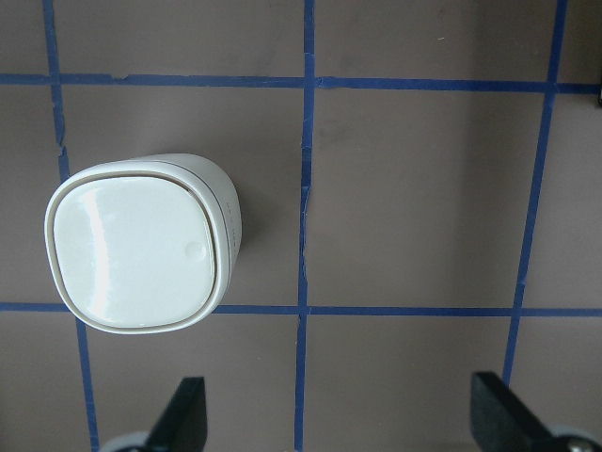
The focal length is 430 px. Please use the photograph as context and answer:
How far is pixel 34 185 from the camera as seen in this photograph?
440 mm

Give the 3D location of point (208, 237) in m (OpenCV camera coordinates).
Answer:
(-0.072, 0.011, 0.319)

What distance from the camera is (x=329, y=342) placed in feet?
1.614

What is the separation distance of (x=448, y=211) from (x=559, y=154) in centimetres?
12.5

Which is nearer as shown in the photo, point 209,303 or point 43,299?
point 209,303

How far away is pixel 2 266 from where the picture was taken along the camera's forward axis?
462 millimetres

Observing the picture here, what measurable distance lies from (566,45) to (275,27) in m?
0.281

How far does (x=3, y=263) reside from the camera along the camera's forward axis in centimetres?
46.0

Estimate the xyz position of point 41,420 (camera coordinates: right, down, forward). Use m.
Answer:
(-0.314, 0.234, 0.512)

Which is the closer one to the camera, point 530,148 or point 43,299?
point 530,148

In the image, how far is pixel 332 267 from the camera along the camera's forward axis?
1.542 feet

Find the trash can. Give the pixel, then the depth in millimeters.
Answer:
[141,250], 318 millimeters

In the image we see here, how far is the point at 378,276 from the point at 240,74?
0.252m

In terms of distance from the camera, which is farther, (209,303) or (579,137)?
(579,137)

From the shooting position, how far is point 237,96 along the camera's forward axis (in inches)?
16.69

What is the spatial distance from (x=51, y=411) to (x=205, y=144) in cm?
36.9

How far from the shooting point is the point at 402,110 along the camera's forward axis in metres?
0.430

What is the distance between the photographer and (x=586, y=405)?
0.519 m
